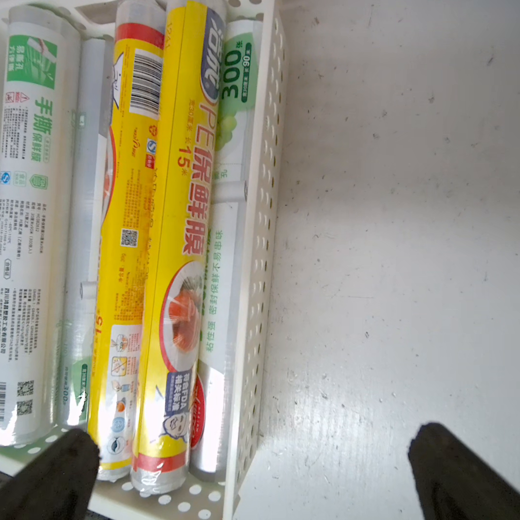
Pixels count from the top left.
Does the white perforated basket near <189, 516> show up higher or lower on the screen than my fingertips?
Lower.
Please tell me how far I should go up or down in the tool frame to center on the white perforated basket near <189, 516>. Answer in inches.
Down: 5.6 in.
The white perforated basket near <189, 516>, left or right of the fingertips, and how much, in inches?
Left: 1.6 in.
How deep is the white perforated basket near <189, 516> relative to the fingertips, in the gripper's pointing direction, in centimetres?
About 6.0 cm.
